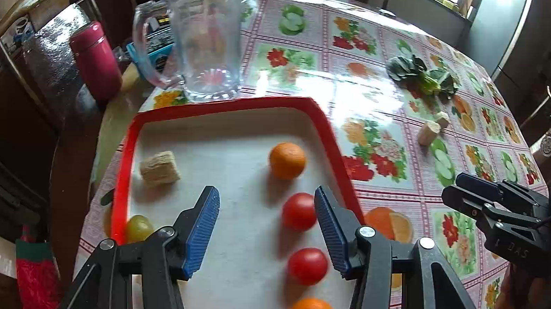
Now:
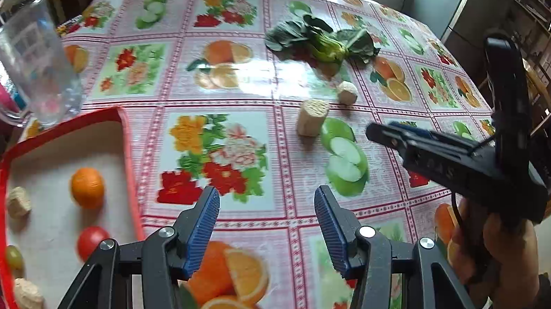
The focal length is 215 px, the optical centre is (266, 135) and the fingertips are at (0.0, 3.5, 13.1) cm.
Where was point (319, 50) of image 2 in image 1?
[423, 85]
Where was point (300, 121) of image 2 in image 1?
[422, 134]
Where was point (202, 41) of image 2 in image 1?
[343, 60]
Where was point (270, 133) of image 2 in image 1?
[404, 140]
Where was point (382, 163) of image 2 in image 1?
[461, 171]
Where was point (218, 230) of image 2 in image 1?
[385, 199]
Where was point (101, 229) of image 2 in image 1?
[311, 196]
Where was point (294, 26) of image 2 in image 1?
[403, 62]
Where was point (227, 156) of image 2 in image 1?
[383, 151]
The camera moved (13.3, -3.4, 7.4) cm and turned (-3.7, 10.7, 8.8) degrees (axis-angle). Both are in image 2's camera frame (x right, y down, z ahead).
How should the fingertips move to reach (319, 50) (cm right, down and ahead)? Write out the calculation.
Same point in image 1: (423, 85)
Lens distortion: too large to triangulate
Depth by eye ≈ 27.1 cm
Right of the camera ≈ 7.3 cm
Down from the camera ≈ -11.5 cm
From the fingertips = (right, down, depth) − fingertips = (7.3, -11.5, 27.1) − (0.0, 3.5, 13.1) = (7.3, -15.0, 14.0) cm
Between the fingers? no
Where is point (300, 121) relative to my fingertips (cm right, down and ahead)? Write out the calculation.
Same point in image 1: (422, 134)
Lens distortion: too large to triangulate
Depth by eye ≈ 20.1 cm
Right of the camera = (x − centre x) × depth ÷ focal length = (300 − 266) × 20.1 ÷ 215 = 3.2 cm
Down from the camera = (y − centre y) × depth ÷ focal length = (121 − 135) × 20.1 ÷ 215 = -1.3 cm
From the fingertips = (right, down, depth) − fingertips = (3.2, -1.3, 20.1) − (0.0, 3.5, 13.1) = (3.2, -4.8, 7.0) cm
Between the fingers? no
